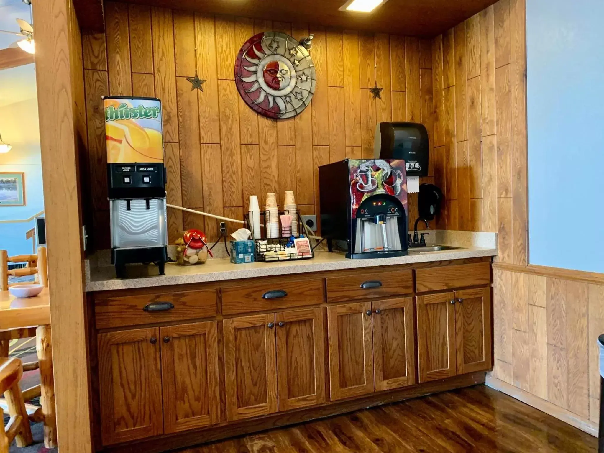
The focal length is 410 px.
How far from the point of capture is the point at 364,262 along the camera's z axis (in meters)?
2.27

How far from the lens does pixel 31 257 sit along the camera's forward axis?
2953 millimetres

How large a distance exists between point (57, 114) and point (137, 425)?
1419mm

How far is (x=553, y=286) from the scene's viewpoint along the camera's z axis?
7.26 feet

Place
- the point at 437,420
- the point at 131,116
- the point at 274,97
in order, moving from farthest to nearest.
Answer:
the point at 274,97 > the point at 437,420 > the point at 131,116

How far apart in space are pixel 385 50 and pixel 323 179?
3.64 ft

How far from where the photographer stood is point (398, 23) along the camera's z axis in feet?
9.11

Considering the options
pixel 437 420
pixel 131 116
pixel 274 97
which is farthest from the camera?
pixel 274 97

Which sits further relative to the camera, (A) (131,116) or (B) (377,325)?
(B) (377,325)

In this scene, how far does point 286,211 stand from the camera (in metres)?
2.61

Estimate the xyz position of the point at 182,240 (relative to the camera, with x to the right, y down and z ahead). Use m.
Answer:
(-0.68, 0.08, 2.35)

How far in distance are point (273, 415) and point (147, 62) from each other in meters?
2.11

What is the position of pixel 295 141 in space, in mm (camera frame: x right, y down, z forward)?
(-44, -565, 2740)

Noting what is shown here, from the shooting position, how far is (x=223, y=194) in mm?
2574

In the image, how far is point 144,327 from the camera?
1928 mm

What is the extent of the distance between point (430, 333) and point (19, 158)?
822cm

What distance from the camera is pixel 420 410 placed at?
2.37m

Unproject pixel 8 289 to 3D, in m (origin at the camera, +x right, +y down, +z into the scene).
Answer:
(-1.88, 0.40, 2.63)

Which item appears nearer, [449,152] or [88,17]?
[88,17]

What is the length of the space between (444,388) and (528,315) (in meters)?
0.69

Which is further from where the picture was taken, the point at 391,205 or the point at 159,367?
the point at 391,205

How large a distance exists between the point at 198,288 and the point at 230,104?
1.22 m

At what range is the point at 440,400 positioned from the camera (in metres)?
2.48
